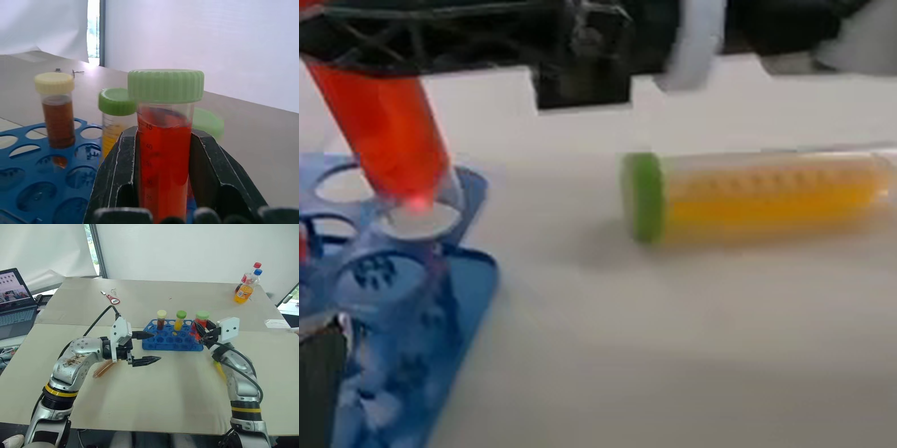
Work out which of the point at <825, 308> and the point at <520, 53> is closer to the camera.
The point at <520, 53>.
Verify: the point at <357, 219> has smaller depth from the camera than the yellow tube seen at <761, 191>.
Yes.
Give me the depth of the point at <616, 6>. Roughly is fine.
24 centimetres.
Checking: how far is the point at <302, 399> from my camera right now? Roughly is fine.
9 centimetres.
The point at <598, 72> and the point at <336, 383>: which of them is farther from the lens?
The point at <598, 72>.
From the point at <357, 219>, how far is the yellow tube seen at <761, 191>? Roughly is fine.
16 centimetres.
